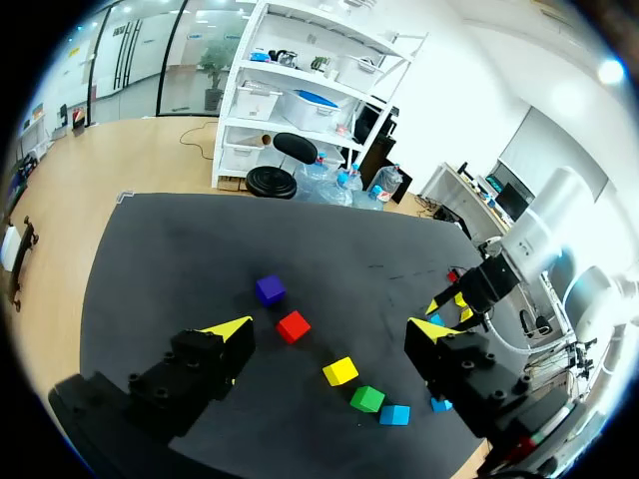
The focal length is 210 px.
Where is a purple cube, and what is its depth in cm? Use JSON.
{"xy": [270, 288], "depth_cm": 27.0}
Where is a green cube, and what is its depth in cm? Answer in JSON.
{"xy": [366, 399], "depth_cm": 21.1}
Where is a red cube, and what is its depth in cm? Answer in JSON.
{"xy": [294, 326], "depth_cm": 24.8}
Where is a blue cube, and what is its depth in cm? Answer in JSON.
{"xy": [393, 414], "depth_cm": 20.3}
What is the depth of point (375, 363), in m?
0.280
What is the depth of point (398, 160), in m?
2.317
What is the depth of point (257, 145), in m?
1.297
